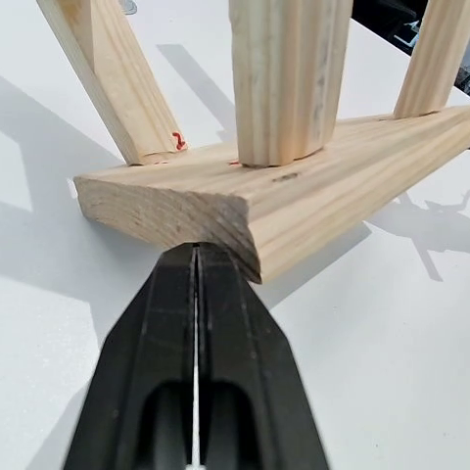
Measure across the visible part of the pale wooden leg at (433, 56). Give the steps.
True size ≈ 2.8 cm
Edge pixels: (414, 51), (460, 65)
Size in the image = √((460 − 414)² + (65 − 51)²) = 48 px
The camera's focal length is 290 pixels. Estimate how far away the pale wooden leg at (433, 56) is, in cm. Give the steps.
Depth = focal length × true size / size in the image = 290 × 2.8 / 48 = 16.9 cm
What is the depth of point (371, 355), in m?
0.196
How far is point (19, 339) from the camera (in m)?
0.140
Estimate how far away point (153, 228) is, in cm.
12.5
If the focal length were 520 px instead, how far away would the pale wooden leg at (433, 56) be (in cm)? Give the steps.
Depth = focal length × true size / size in the image = 520 × 2.8 / 48 = 30.3 cm
